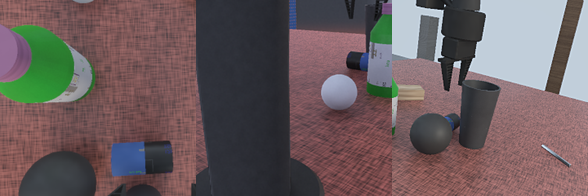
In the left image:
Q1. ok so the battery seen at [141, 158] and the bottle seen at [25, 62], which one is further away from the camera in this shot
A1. The battery.

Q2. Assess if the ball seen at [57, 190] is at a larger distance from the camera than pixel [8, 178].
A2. No.

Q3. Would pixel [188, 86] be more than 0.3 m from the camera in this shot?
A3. No.

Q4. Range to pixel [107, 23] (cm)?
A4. 22 cm.

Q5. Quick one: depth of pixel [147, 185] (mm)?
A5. 210 mm.

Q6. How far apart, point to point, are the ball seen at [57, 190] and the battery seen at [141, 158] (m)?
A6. 0.08 m.

